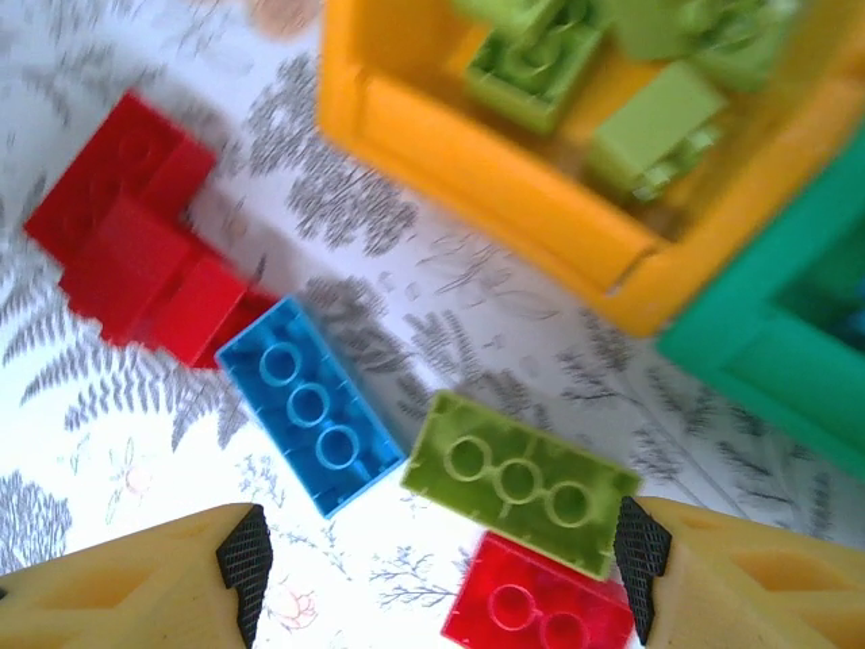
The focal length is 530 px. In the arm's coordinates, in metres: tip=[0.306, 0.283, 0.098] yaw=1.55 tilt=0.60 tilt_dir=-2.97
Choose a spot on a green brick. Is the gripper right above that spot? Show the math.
Green brick: pixel (521, 479)
Where the gripper would land: (469, 476)
Error right in the image ≈ 0.015 m
Error up in the image ≈ -0.002 m
Image right, in the arm's axes = (cos(yaw), sin(yaw)) = (cos(1.55), sin(1.55)) = (0.021, 1.000)
Image up, in the arm's axes = (-sin(yaw), cos(yaw)) = (-1.000, 0.021)
Move = error right * image right + error up * image up = 0.015 * (0.021, 1.000) + (-0.002) * (-1.000, 0.021) = (0.002, 0.015) m
New position = tip + move = (0.306, 0.283) + (0.002, 0.015) = (0.308, 0.298) m
Distance to move = sqrt(0.002^2 + 0.015^2) = 0.015 m
Lined up (within 0.02 m)? 0.015 < 0.02, so yes
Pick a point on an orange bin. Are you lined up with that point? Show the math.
Orange bin: pixel (473, 168)
Where the gripper would land: (469, 476)
Error right in the image ≈ 0.005 m
Error up in the image ≈ 0.086 m
Image right, in the arm's axes = (cos(yaw), sin(yaw)) = (cos(1.55), sin(1.55)) = (0.021, 1.000)
Image up, in the arm's axes = (-sin(yaw), cos(yaw)) = (-1.000, 0.021)
Move = error right * image right + error up * image up = 0.005 * (0.021, 1.000) + 0.086 * (-1.000, 0.021) = (-0.086, 0.007) m
New position = tip + move = (0.306, 0.283) + (-0.086, 0.007) = (0.220, 0.290) m
Distance to move = sqrt((-0.086)^2 + 0.007^2) = 0.086 m
Lined up (within 0.02 m)? 0.086 >= 0.02, so no
